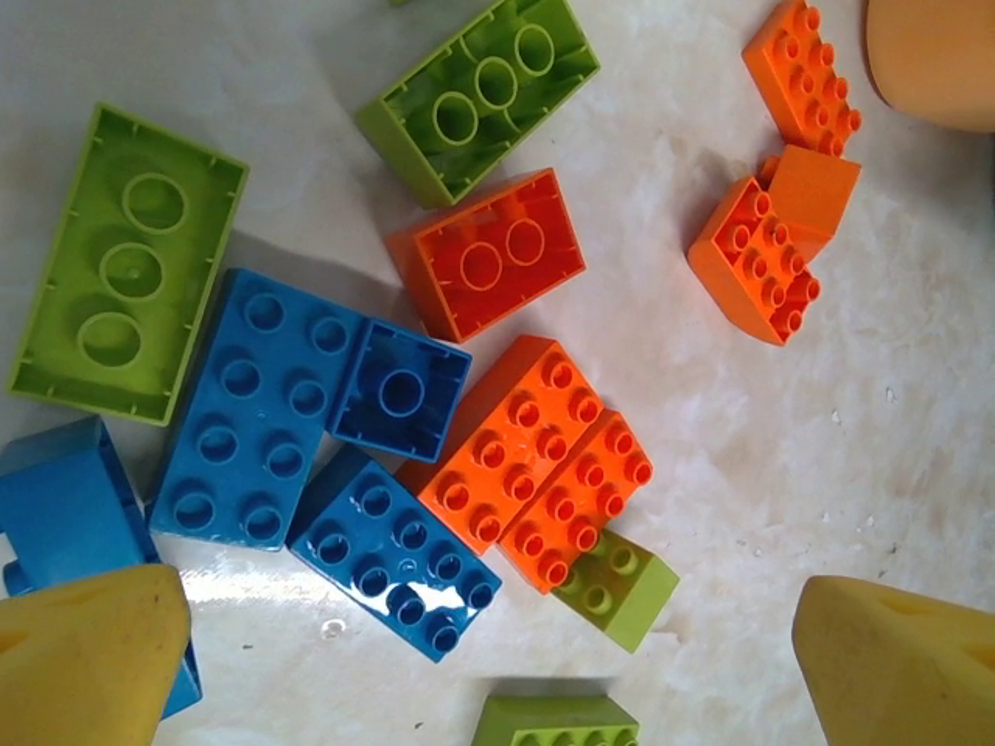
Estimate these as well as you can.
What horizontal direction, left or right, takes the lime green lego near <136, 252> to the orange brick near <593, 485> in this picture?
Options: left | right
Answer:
right
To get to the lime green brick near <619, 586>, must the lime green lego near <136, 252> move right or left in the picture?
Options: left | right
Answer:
right
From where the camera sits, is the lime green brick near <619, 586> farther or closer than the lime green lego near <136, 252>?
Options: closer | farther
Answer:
farther
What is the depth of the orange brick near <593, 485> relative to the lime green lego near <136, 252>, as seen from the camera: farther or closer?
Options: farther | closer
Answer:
farther
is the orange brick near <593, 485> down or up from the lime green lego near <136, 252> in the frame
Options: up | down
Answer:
down
